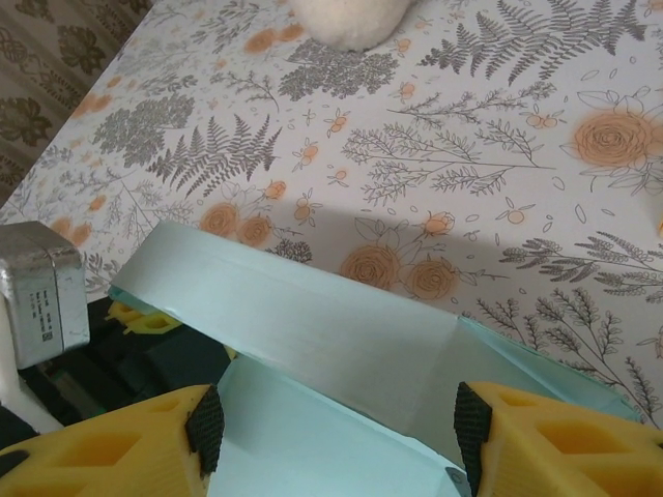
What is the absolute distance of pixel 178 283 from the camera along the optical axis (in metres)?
0.162

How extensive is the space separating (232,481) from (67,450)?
20.2 cm

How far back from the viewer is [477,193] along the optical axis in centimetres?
26.6

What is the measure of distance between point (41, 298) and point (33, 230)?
2.8cm

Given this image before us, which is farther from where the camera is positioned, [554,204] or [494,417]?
[554,204]

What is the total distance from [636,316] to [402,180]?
0.528 ft

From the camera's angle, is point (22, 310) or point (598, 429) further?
point (22, 310)

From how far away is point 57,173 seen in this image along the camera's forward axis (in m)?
0.489

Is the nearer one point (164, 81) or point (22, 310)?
point (22, 310)

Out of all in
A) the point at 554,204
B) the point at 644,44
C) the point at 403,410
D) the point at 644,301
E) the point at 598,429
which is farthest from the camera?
the point at 644,44

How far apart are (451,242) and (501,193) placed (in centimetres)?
4.7

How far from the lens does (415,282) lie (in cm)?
25.3

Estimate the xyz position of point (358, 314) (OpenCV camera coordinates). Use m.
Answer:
(0.008, 0.021, 0.130)

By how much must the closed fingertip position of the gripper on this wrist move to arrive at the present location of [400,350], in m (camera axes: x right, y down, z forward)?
(0.018, -0.006, 0.025)

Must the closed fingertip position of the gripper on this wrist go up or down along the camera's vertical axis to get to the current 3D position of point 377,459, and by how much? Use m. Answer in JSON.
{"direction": "down", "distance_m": 0.075}

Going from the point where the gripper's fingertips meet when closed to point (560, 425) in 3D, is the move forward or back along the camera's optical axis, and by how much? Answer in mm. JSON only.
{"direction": "back", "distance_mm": 23}

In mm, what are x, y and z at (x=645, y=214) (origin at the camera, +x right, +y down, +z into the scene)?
(172, -18, 221)

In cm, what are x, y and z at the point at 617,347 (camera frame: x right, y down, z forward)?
(14.0, 4.9, 19.8)

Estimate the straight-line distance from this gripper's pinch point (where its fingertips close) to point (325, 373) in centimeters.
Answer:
2.8

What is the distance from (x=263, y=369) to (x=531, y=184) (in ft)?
0.677

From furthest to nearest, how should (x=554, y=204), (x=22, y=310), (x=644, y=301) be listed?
(x=554, y=204) > (x=644, y=301) > (x=22, y=310)

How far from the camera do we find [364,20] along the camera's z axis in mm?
334

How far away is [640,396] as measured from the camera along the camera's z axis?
0.186m

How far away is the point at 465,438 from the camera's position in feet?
0.291

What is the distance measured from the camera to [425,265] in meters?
0.257

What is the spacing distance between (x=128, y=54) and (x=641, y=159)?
0.626 metres

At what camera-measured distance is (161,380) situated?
0.615 ft
